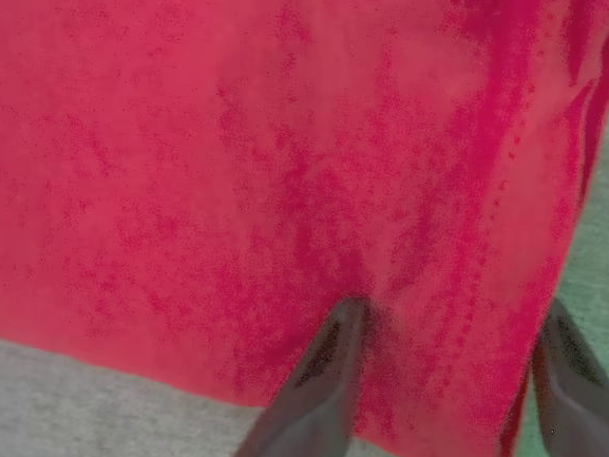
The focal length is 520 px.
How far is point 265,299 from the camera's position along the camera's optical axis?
10.5 centimetres

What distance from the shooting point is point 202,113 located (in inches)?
4.06

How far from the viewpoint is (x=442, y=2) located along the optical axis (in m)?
0.088

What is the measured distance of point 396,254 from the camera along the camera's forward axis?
9.6 centimetres

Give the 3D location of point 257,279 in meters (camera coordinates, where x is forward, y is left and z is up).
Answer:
(0.105, 0.008, -0.010)

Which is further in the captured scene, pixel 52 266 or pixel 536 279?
pixel 52 266

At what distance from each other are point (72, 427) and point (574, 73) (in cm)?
11.8

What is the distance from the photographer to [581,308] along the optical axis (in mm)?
89

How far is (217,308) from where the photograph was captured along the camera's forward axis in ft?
0.353

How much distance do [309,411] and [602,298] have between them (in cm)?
5.6

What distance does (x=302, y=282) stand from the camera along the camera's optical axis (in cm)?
10.2

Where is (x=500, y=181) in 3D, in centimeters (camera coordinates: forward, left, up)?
(8.4, -3.3, 0.8)

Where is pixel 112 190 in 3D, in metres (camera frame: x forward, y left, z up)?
(0.110, 0.035, 0.007)

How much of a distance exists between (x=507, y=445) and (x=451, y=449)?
0.010 meters

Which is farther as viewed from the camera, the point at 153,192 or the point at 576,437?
the point at 153,192

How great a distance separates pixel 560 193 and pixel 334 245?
0.042m

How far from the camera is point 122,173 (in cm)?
10.9

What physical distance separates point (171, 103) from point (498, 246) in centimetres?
6.5

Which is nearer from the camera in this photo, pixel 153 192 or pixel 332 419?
pixel 332 419

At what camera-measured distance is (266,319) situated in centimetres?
10.5
